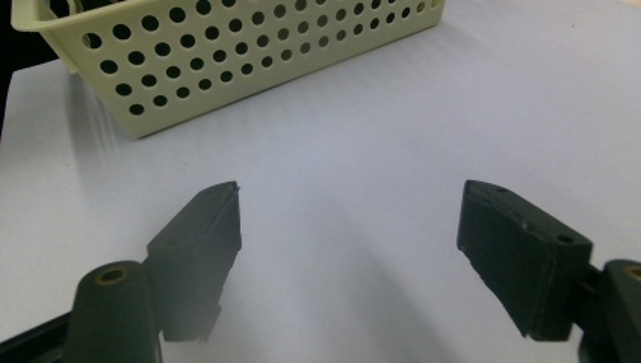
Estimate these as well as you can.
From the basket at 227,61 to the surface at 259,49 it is 23mm.
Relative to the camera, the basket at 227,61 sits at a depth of 215mm.
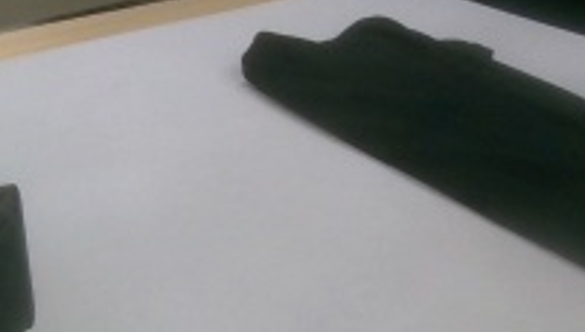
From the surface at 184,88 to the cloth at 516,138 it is 220mm.
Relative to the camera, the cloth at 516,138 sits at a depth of 406mm.
